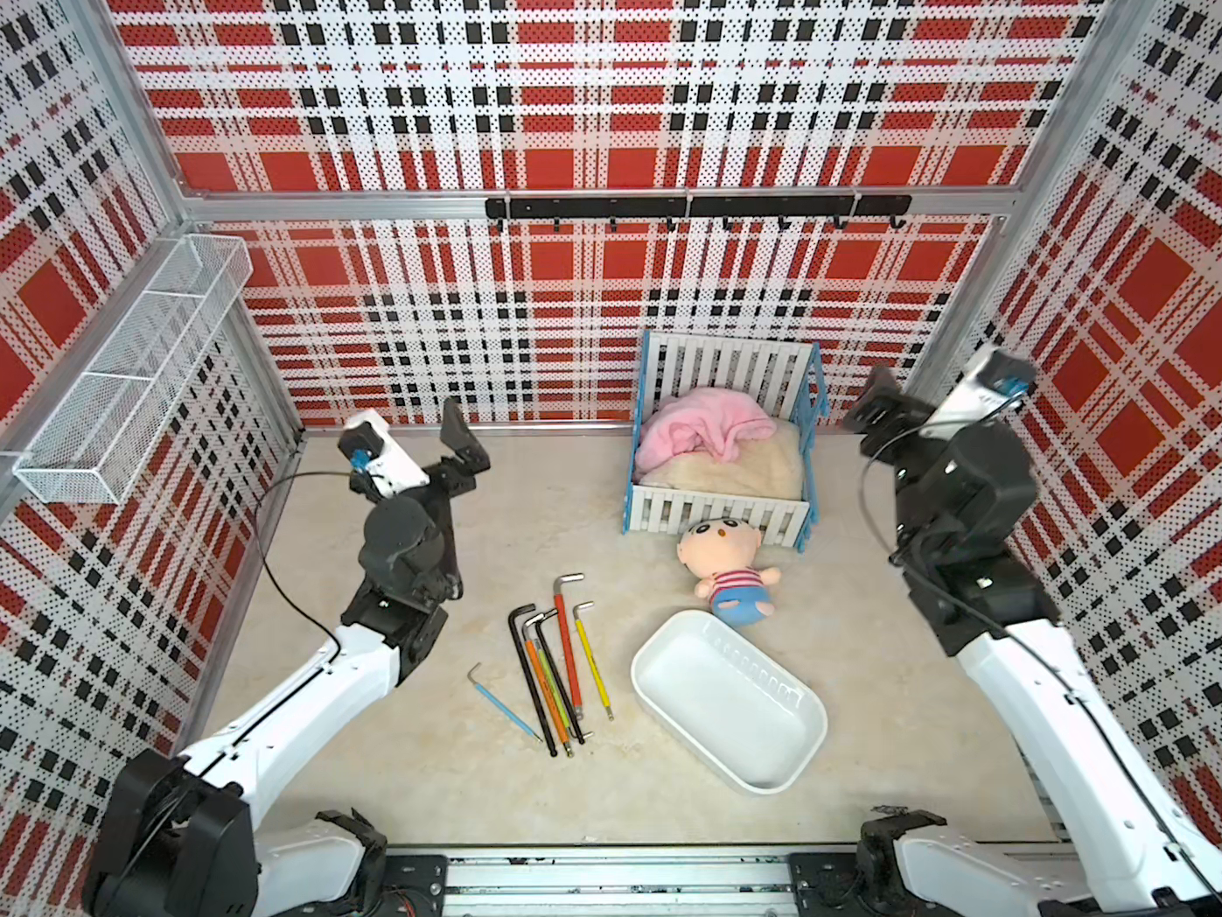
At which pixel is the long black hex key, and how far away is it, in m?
(512, 619), 0.973 m
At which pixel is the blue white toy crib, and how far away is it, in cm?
(720, 441), 101.3 cm
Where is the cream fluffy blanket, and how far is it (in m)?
(770, 464), 1.063 m
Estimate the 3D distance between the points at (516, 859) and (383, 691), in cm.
35.3
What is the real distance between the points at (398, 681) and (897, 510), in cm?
48.1
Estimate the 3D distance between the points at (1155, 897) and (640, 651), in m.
0.558
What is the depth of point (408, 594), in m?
0.584
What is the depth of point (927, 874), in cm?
60.3
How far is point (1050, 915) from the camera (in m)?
0.455
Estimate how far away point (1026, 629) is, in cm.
47.6
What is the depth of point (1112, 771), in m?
0.419
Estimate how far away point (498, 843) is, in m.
0.793
